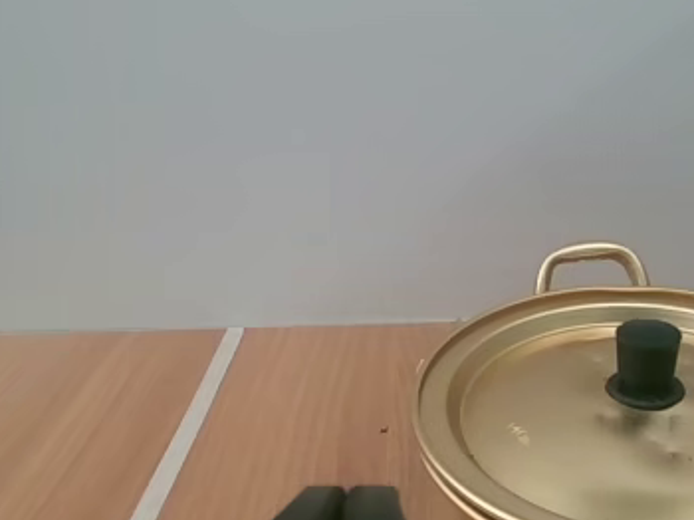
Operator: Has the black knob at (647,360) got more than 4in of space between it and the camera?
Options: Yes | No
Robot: Yes
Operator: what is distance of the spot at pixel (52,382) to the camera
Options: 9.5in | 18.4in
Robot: 18.4in
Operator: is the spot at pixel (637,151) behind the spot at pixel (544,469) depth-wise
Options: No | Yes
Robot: Yes
